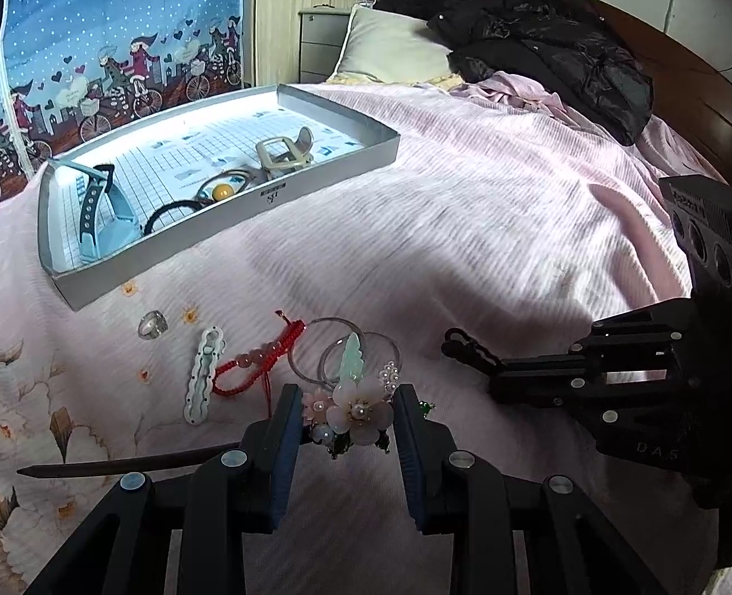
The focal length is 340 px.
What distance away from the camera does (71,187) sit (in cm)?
26.7

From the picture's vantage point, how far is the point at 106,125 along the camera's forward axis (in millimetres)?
661

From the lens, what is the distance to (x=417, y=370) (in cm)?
18.4

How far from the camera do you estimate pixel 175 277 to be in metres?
0.22

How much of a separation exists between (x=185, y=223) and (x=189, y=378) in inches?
4.52

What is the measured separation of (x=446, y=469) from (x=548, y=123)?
564 mm

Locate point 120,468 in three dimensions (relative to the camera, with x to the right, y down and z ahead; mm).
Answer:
(-121, 85, 122)

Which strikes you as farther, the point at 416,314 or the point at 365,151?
the point at 365,151

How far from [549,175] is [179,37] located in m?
1.02

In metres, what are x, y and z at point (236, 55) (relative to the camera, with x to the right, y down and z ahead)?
(-0.435, -0.853, 0.909)

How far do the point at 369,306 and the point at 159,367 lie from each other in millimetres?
136

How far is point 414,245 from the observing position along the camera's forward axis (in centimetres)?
26.2

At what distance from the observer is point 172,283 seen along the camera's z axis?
214 mm

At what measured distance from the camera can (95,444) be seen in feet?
0.41

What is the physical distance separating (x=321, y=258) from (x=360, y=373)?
0.418 ft

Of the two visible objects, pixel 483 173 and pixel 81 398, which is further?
pixel 483 173

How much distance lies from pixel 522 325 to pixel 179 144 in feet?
1.34

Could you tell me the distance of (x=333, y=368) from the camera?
18.7 centimetres

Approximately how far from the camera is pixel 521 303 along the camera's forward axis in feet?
0.74

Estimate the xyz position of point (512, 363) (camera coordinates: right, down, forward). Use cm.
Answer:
(7.9, 3.5, 17.0)

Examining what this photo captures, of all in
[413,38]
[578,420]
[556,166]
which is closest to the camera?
[578,420]

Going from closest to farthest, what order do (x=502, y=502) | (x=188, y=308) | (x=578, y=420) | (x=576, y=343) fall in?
(x=502, y=502), (x=578, y=420), (x=576, y=343), (x=188, y=308)

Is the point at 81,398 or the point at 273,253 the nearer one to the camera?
the point at 81,398
